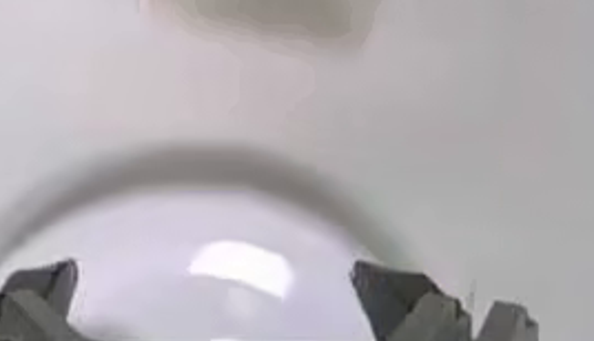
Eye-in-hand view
The distance of the plate at (198,215) from the spot at pixel (45,100) is about 114 mm.
The distance of the spot at pixel (451,63) from the spot at pixel (298,182) is about 124 mm.
The distance of the spot at pixel (388,43) from the spot at pixel (136,18) is about 159 mm.
The distance of the spot at pixel (586,122) from the spot at pixel (344,65) is about 164 mm.
In this image, the depth of the plate at (198,215) is roughly 429 mm.
The spot at pixel (136,18) has a depth from the camera of 425 mm.
The image puts the spot at pixel (586,122) at a depth of 499 mm.
